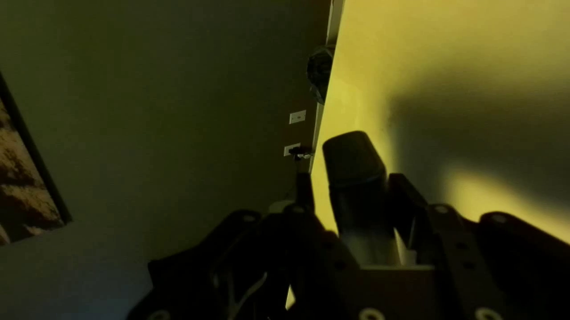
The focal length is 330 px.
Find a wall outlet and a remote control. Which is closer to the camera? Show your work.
Wall outlet: pixel (292, 150), depth ~ 203.2 cm
Remote control: pixel (356, 195), depth ~ 15.3 cm
Depths: 15.3 < 203.2
Answer: remote control
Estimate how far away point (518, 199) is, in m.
0.155
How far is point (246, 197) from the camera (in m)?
2.037
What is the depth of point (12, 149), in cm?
126.2
